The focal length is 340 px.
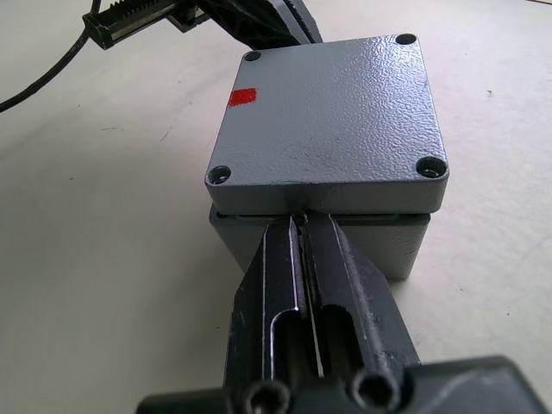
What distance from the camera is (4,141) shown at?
0.25 meters

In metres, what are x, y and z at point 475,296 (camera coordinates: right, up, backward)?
(0.070, -0.032, -0.118)

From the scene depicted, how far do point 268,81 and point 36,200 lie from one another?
0.17 meters

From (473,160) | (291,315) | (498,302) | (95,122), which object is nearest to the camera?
(291,315)

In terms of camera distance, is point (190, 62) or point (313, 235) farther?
point (190, 62)

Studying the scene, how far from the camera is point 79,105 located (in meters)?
0.26

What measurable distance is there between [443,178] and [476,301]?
0.202 feet

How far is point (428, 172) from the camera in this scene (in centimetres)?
8.6

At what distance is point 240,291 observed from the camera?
0.242ft

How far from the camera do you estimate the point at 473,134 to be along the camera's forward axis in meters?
0.16

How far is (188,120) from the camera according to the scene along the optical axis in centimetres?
22.8

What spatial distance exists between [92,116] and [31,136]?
4.6 cm

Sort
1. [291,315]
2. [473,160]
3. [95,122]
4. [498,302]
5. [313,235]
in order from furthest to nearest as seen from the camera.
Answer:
[95,122] → [473,160] → [498,302] → [313,235] → [291,315]

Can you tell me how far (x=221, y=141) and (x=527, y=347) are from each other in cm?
11.8

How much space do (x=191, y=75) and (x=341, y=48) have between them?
0.17 m

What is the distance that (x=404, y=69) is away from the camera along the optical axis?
0.364ft

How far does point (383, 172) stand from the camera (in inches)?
3.36

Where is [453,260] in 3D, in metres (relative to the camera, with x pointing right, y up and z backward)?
(0.067, -0.021, -0.127)

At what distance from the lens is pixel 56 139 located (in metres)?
0.24

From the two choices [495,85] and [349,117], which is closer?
[349,117]

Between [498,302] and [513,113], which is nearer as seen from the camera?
[498,302]

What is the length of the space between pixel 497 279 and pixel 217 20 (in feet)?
0.51

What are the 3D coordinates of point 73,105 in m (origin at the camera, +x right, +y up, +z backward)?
(-0.158, 0.077, -0.259)
